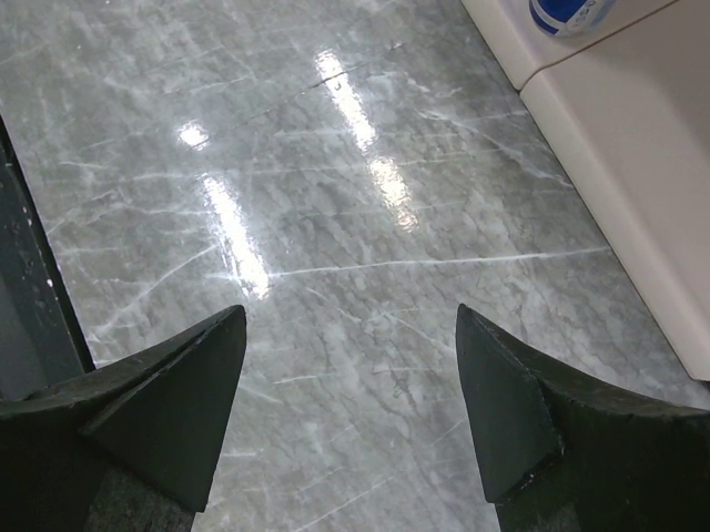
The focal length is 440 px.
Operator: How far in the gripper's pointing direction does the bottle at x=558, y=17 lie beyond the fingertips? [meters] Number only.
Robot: 0.220
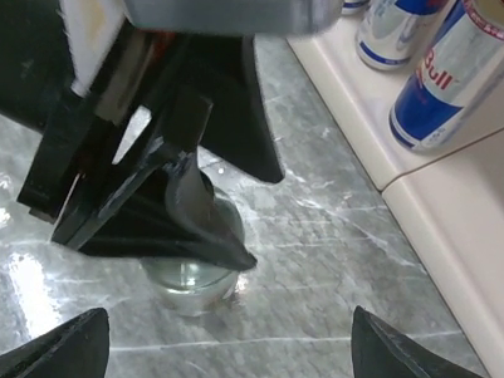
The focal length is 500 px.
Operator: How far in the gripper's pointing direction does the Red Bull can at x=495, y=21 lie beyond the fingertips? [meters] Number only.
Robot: 0.197
